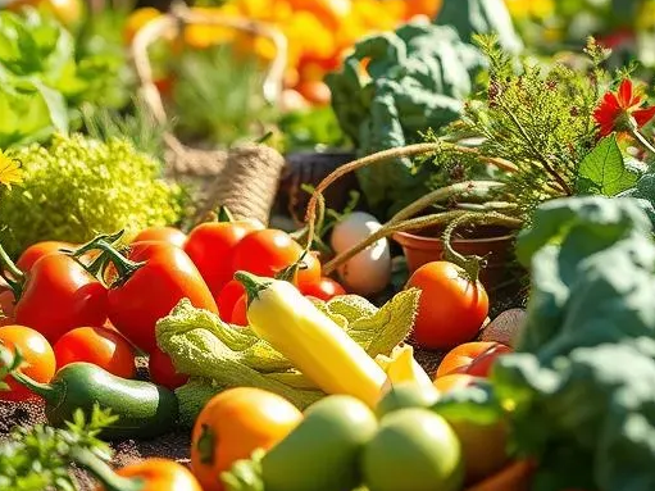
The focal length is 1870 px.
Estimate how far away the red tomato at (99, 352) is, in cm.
194.7
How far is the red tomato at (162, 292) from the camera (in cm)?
201.0
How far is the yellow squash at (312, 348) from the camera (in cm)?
168.5
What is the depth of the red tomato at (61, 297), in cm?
203.5
